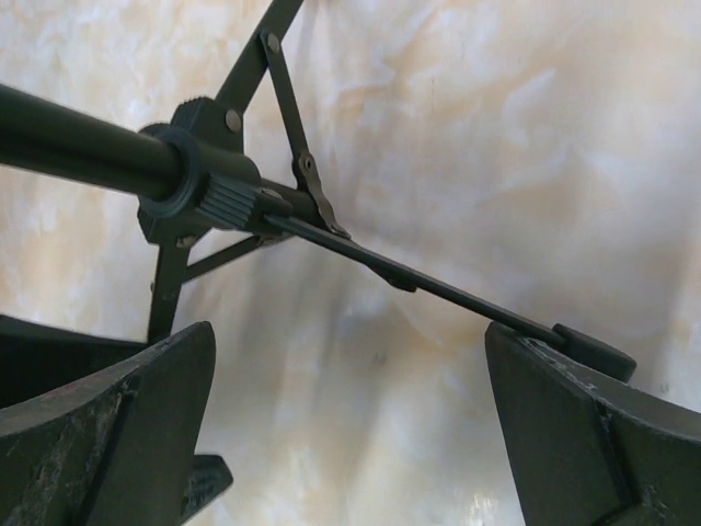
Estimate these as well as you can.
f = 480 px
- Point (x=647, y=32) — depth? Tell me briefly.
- Point (x=647, y=32) is at a depth of 13.6 cm.
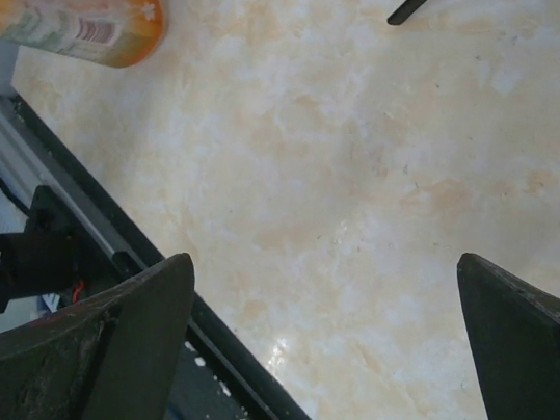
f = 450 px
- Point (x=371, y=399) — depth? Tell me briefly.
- Point (x=371, y=399) is at a depth of 27.4 cm.
